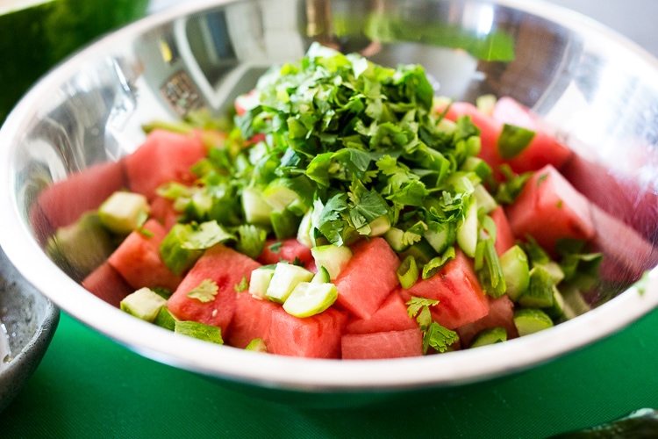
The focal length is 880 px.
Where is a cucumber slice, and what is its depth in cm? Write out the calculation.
Position in the image: (515, 271)
Edge pixels: (513, 246), (517, 300)
Size in pixels = sqrt((517 - 513)**2 + (300 - 246)**2) = 54 px
Physical size ~ 2.2 cm
Distance from the camera = focal length * physical size / size in pixels = 880 * 2.2 / 54 = 35.9 cm
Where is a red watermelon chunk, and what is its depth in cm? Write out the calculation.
Position in the image: (225, 281)
Edge pixels: (187, 320), (239, 253)
Size in pixels = sqrt((239 - 187)**2 + (320 - 253)**2) = 85 px
Physical size ~ 3.5 cm
Distance from the camera = focal length * physical size / size in pixels = 880 * 3.5 / 85 = 36.2 cm
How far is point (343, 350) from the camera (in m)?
0.34
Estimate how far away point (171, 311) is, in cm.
35.7
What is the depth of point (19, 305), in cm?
37.0
